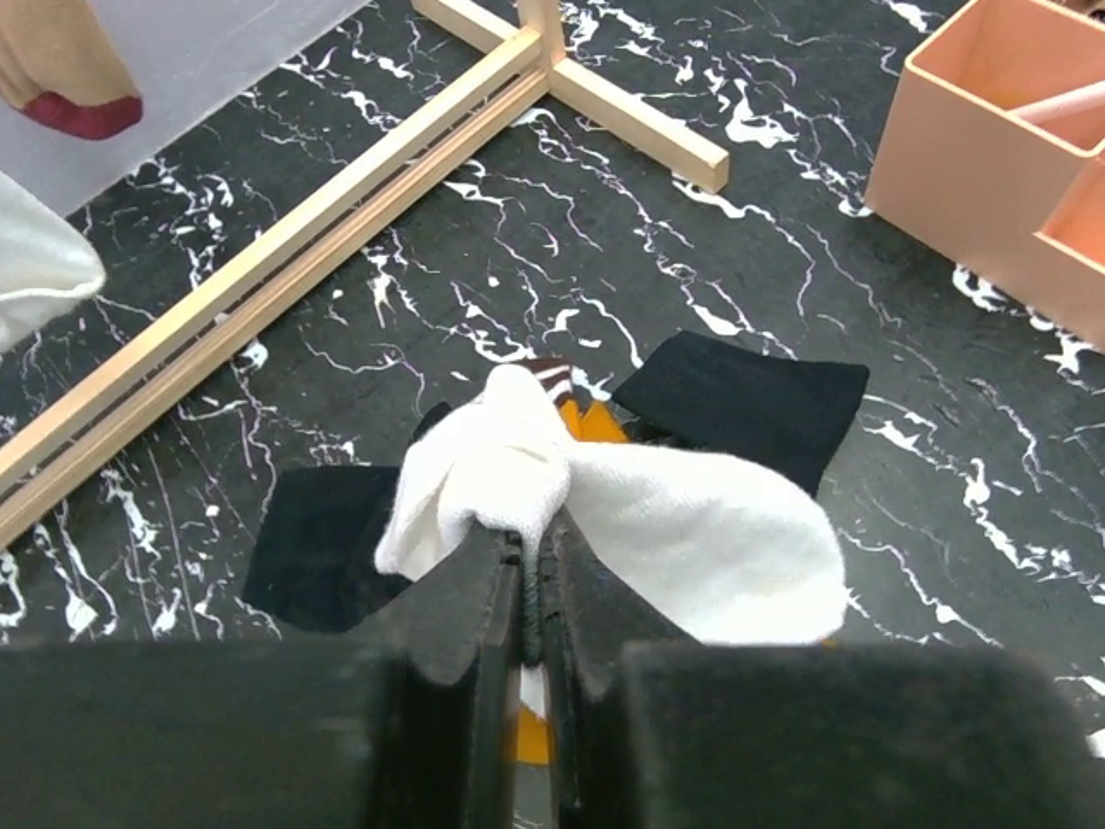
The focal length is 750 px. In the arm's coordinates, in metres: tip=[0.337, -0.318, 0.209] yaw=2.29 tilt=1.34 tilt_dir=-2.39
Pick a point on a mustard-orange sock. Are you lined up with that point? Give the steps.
Mustard-orange sock: at (594, 420)
Going straight down, the gripper lands at: (606, 661)
Gap right in the image ≈ 0.002 m
Gap up in the image ≈ 0.089 m
Image right, in the arm's axes = (cos(yaw), sin(yaw)) = (cos(2.29), sin(2.29)) = (-0.659, 0.752)
Image up, in the arm's axes = (-sin(yaw), cos(yaw)) = (-0.752, -0.659)
Move = gap right × image right + gap up × image up = 0.002 × (-0.659, 0.752) + 0.089 × (-0.752, -0.659) = (-0.068, -0.057) m
Target = tip + move = (0.337, -0.318) + (-0.068, -0.057) = (0.269, -0.375) m
Length of the move = √((-0.068)² + (-0.057)²) = 0.089 m
Lined up (within 0.02 m)? 0.089 ≥ 0.02, so no
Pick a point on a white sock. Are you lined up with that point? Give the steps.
White sock: at (655, 520)
Going straight down, the gripper lands at: (606, 661)
Gap right in the image ≈ 0.024 m
Gap up in the image ≈ 0.000 m
Image right, in the arm's axes = (cos(yaw), sin(yaw)) = (cos(2.29), sin(2.29)) = (-0.659, 0.752)
Image up, in the arm's axes = (-sin(yaw), cos(yaw)) = (-0.752, -0.659)
Move = gap right × image right + gap up × image up = 0.024 × (-0.659, 0.752) + 0.000 × (-0.752, -0.659) = (-0.016, 0.018) m
Target = tip + move = (0.337, -0.318) + (-0.016, 0.018) = (0.321, -0.300) m
Length of the move = √((-0.016)² + 0.018²) = 0.024 m
Lined up (within 0.02 m)? 0.024 ≥ 0.02, so no
